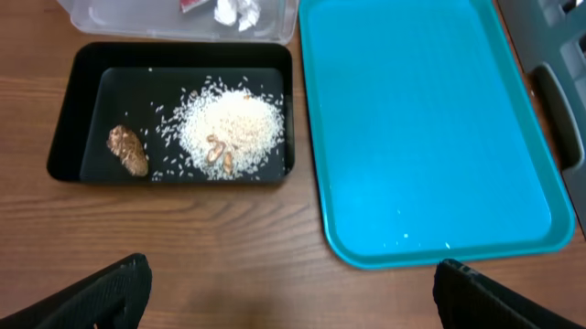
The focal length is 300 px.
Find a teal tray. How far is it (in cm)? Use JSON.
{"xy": [442, 190], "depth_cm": 37.3}
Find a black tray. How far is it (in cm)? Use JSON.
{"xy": [126, 74], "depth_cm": 40.1}
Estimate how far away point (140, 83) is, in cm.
39.7
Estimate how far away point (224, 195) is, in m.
0.358
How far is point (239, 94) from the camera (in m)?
0.398
